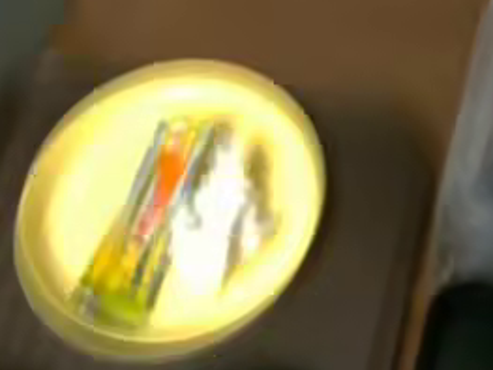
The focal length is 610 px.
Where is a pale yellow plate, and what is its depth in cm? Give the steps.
Location: (90, 156)
Opposite edges: (19, 209), (321, 209)
Span in the image = 321 - 19 = 302 px
True span ≈ 18.5 cm
Depth = focal length × true span / span in the image = 610 × 18.5 / 302 = 37.4 cm
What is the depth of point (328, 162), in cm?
38.3
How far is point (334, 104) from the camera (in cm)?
39.7
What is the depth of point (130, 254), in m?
0.361
